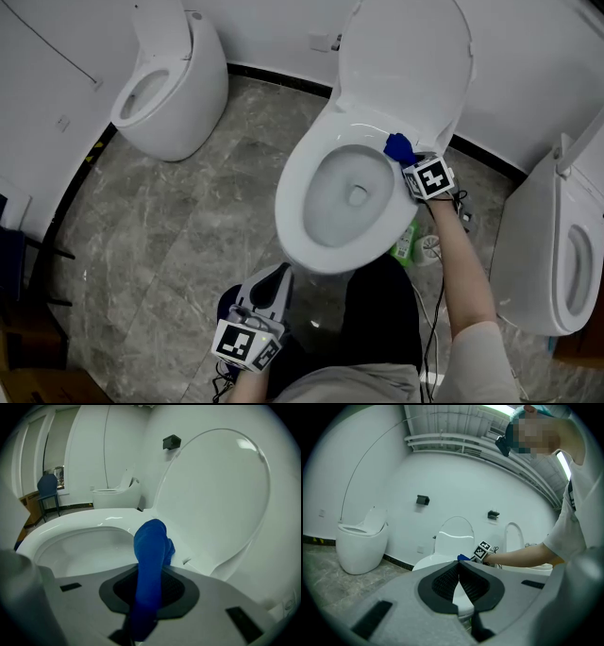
<question>Which one is closer up, point [136, 466] or point [194, 522]?</question>
<answer>Pretty sure it's point [194, 522].</answer>
<question>What's the camera-distance offset of point [170, 467] beyond the blue cloth at [152, 548] in centimetres?</question>
<answer>18.0 centimeters more distance.</answer>
<question>Let me know the depth of point [203, 472]. (Unit: centimetres)</question>
<answer>16.3 centimeters or so.</answer>
<question>Depth reading at point [172, 512] in centimetres?</question>
<answer>26.2 centimeters from the camera.</answer>
<question>I'd like the distance from the camera to point [179, 481]. (Unit: centimetres)</question>
<answer>I'd say 23.7 centimeters.</answer>
<question>Along the viewing direction, how far away is point [155, 537] in centimetres?</question>
<answer>9.7 centimeters from the camera.</answer>
<question>how far is it point [170, 467] to point [203, 472]
(Unit: centimetres)</question>
<answer>Looks like 15.6 centimeters.</answer>
<question>How far apart, point to point, are point [194, 522] and the blue cloth at [152, 548] in centimetres?</question>
<answer>Looks like 16.4 centimeters.</answer>
